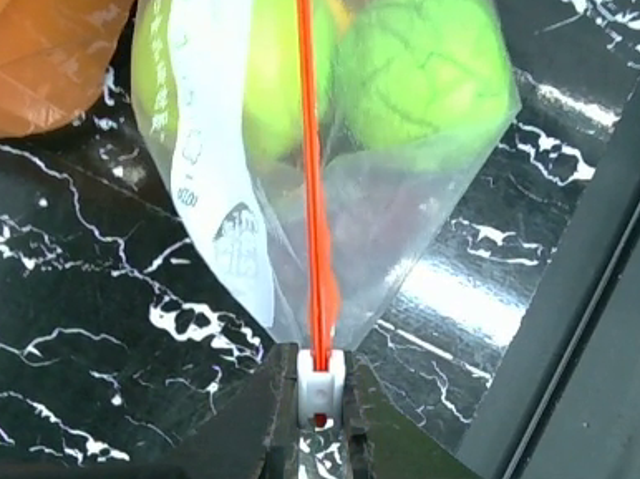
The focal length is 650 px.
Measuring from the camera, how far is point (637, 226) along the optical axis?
15.43 inches

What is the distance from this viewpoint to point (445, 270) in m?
0.39

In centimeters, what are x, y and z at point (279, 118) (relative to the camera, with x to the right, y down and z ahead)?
(-0.9, -2.7, 15.0)

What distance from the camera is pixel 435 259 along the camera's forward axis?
0.39 meters

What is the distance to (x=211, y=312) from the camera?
0.39 metres

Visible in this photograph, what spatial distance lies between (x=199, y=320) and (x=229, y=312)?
1.8 centimetres

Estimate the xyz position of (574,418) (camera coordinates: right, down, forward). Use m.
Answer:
(0.154, 0.108, 0.381)

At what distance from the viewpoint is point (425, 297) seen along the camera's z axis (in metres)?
0.39

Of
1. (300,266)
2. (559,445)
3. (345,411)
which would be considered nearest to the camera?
(345,411)

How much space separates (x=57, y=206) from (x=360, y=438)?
339 millimetres

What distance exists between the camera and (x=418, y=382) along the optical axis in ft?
1.26

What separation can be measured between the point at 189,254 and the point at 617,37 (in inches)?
11.52

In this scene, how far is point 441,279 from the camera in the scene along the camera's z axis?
1.272ft

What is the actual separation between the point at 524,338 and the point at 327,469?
0.14 m

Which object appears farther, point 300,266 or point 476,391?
point 476,391

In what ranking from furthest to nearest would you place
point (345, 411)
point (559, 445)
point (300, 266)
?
point (559, 445) > point (300, 266) > point (345, 411)

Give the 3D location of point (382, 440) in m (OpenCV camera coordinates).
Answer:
(0.009, 0.030, 0.094)

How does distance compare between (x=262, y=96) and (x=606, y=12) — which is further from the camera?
(x=606, y=12)

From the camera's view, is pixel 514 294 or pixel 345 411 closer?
pixel 345 411

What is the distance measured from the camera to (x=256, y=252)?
5.72 inches

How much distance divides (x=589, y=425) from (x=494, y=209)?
143mm

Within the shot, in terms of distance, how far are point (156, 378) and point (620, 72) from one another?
0.34 meters

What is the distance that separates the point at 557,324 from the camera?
0.39m
